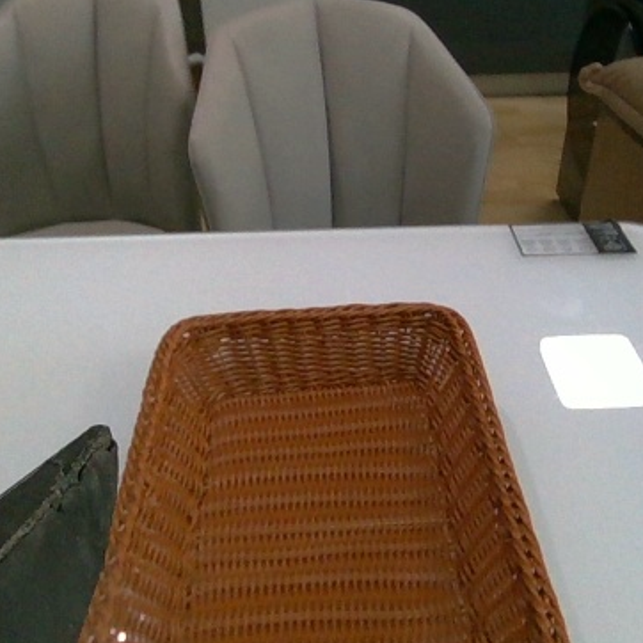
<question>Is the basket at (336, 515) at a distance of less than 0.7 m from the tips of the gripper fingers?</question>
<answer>yes</answer>
